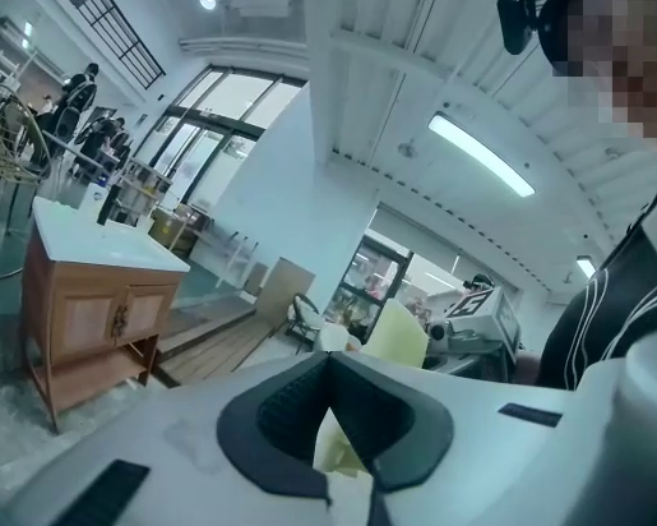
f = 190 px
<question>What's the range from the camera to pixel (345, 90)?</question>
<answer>167.7 centimeters.</answer>
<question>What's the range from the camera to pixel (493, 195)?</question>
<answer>201.3 centimeters.</answer>
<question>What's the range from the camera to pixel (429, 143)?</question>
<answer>186.1 centimeters.</answer>
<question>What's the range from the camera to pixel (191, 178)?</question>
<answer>315.1 centimeters.</answer>
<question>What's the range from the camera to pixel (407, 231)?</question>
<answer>302.3 centimeters.</answer>
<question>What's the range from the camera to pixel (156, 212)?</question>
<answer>208.9 centimeters.</answer>
